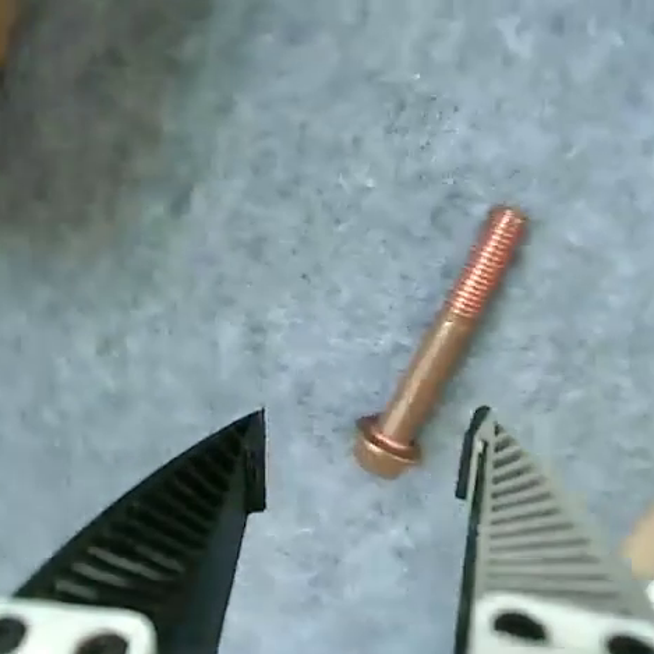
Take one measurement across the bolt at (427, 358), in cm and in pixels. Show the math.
Actual size ≈ 7.9 cm
Edge pixels: (372, 472), (502, 206)
Size in pixels = √((502 − 372)² + (472 − 206)²) = 296 px
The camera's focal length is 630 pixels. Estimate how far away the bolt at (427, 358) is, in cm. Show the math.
Depth = focal length × actual size / size in pixels = 630 × 7.9 / 296 = 16.8 cm
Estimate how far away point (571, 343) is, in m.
0.164
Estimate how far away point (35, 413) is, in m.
0.176
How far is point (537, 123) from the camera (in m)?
0.142
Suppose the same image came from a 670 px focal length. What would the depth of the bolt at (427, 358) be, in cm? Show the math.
Depth = focal length × actual size / size in pixels = 670 × 7.9 / 296 = 17.9 cm
